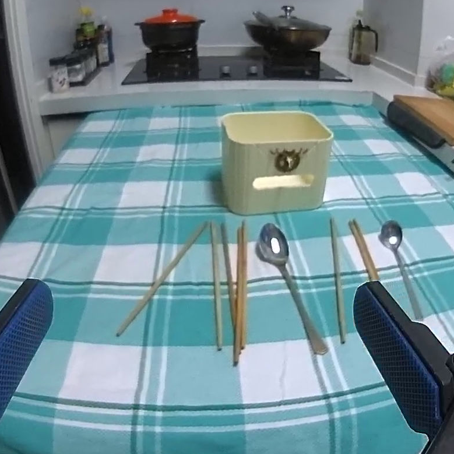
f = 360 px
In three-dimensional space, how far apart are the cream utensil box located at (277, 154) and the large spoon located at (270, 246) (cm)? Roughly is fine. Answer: 14 centimetres or so.
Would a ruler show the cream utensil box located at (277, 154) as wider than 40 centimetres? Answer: nope
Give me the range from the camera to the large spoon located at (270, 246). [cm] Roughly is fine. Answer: I'd say 46 centimetres.
